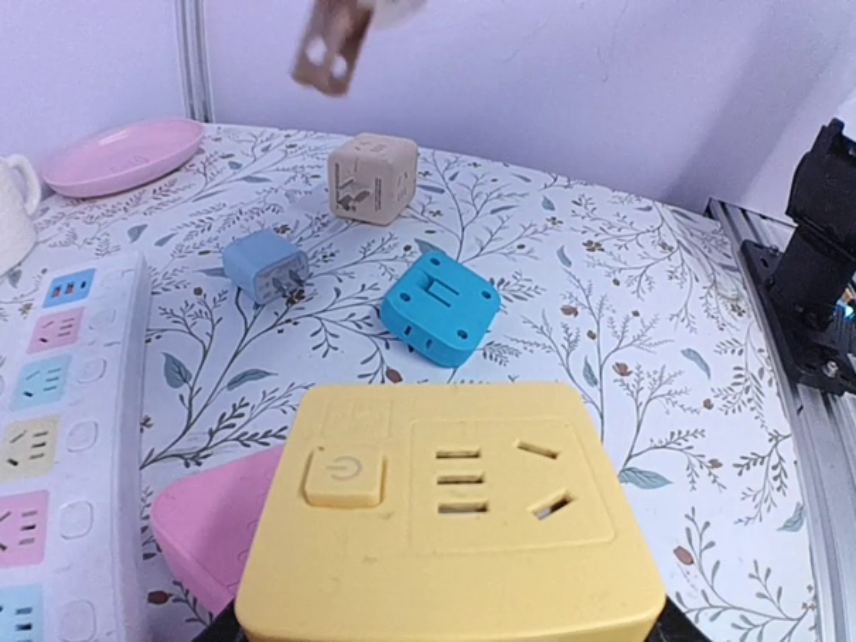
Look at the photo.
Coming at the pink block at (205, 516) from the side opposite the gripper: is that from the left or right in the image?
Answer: left
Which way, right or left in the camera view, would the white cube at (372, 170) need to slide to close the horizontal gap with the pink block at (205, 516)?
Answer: left
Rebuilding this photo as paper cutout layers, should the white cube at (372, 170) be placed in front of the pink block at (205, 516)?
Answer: no
